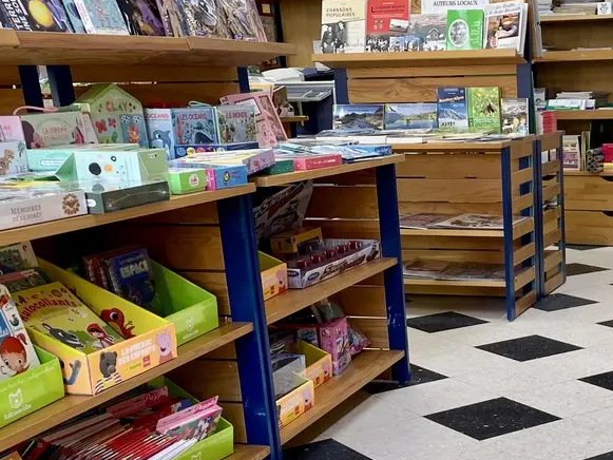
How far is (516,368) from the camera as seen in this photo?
3230 millimetres

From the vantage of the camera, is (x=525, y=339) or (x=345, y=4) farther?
(x=345, y=4)

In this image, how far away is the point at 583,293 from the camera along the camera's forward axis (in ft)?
14.1

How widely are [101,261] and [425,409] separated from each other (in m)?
1.21

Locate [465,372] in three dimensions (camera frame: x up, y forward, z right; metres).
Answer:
(-0.54, 3.25, 0.60)

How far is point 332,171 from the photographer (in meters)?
2.63

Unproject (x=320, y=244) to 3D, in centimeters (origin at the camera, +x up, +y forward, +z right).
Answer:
(-5, 308, 5)

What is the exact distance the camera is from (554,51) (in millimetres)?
5590

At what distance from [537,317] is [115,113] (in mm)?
2268

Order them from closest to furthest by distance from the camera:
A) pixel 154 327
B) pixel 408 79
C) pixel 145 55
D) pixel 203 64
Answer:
1. pixel 154 327
2. pixel 145 55
3. pixel 203 64
4. pixel 408 79

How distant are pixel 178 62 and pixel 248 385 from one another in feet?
3.54

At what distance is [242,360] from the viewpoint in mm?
2397

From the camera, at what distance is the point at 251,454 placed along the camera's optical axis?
92.8 inches

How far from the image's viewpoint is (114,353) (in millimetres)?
1949

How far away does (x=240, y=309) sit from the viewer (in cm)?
236

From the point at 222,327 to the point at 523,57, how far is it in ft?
7.67

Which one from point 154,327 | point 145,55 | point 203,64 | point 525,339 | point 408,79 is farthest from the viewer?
point 408,79

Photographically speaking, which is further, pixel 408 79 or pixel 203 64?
pixel 408 79

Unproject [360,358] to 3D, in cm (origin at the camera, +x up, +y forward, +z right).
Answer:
(-46, 315, 19)

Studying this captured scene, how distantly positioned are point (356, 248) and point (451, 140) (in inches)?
37.2

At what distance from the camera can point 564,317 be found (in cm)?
390

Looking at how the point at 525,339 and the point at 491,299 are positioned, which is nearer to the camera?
the point at 525,339

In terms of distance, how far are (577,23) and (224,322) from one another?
4186 millimetres
